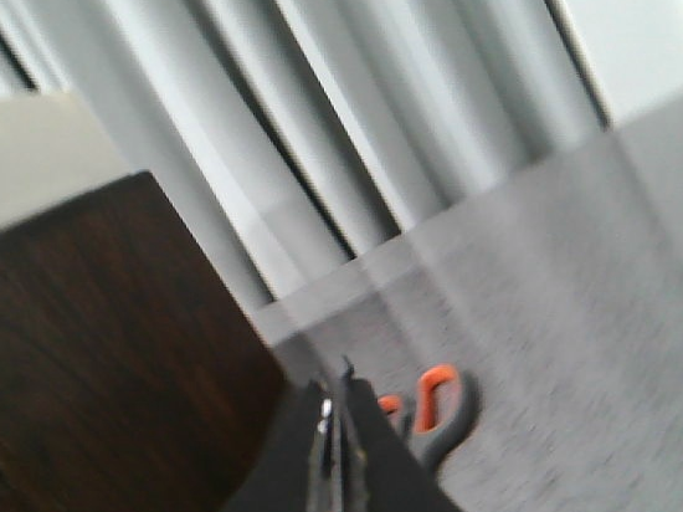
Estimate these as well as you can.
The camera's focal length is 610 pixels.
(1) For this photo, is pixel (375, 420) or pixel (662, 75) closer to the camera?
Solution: Pixel (375, 420).
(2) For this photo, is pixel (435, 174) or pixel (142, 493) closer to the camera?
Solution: Pixel (142, 493).
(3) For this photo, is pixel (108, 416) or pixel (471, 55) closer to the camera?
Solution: Pixel (108, 416).
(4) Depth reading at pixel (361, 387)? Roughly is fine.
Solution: 11 cm.
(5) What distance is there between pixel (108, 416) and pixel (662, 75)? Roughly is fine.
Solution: 62 cm.
